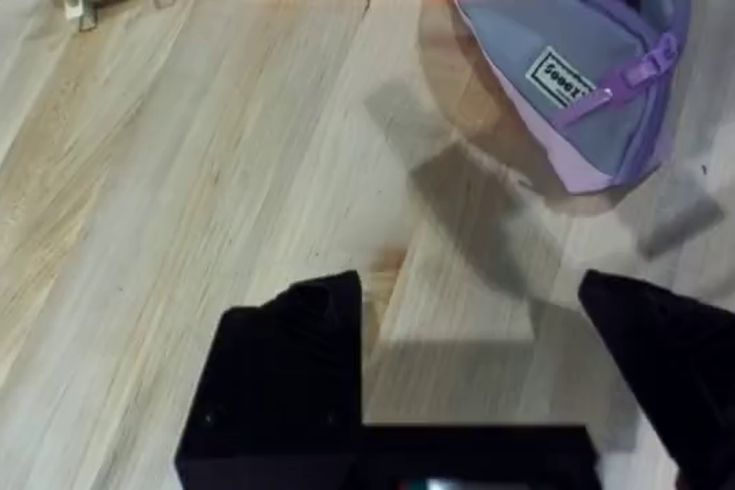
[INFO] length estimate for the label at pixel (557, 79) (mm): 32
